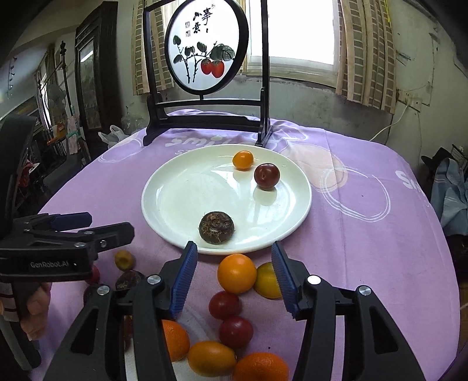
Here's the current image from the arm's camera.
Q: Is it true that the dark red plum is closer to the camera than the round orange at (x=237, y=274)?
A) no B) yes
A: A)
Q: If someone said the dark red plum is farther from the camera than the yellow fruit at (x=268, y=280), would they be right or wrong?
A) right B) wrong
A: A)
